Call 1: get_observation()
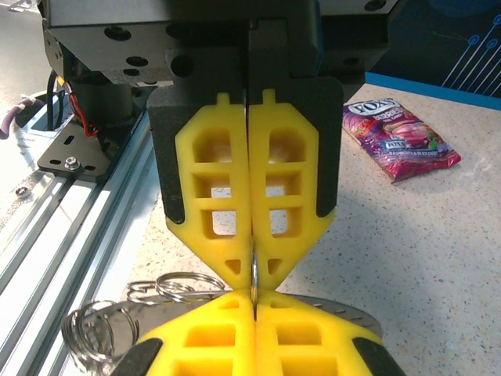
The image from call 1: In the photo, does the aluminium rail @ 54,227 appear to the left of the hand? yes
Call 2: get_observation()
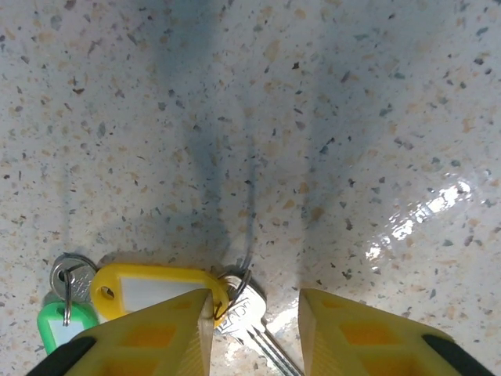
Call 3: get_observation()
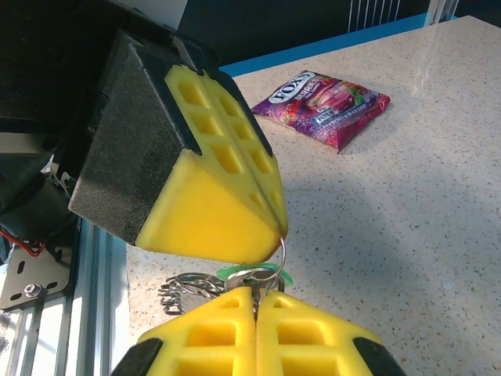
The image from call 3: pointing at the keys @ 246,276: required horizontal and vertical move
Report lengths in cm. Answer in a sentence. Go 0.3 cm left and 0.5 cm up.
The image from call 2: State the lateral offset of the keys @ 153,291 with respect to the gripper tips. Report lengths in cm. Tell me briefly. 3.6 cm left, approximately.
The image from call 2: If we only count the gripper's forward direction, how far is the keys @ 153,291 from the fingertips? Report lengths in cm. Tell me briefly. Approx. 1.2 cm.
